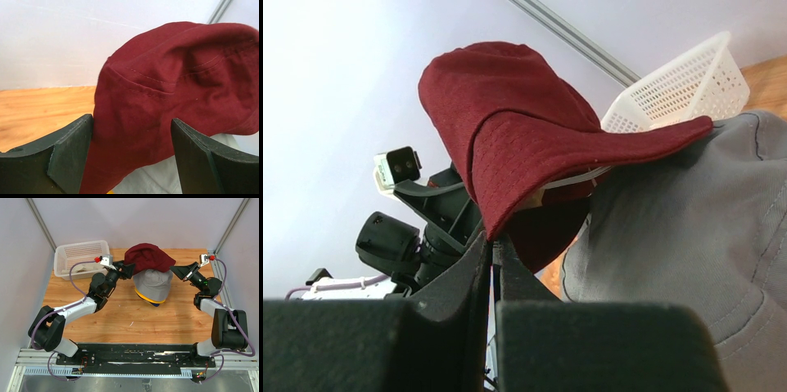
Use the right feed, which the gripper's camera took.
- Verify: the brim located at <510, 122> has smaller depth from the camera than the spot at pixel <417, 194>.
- Yes
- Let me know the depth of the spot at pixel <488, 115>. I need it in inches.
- About 6.2 in
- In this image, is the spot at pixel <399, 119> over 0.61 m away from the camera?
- Yes
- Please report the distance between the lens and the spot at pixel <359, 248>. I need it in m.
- About 0.413 m
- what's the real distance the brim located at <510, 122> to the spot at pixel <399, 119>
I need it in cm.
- About 78.1 cm
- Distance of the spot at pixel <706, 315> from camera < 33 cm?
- Yes
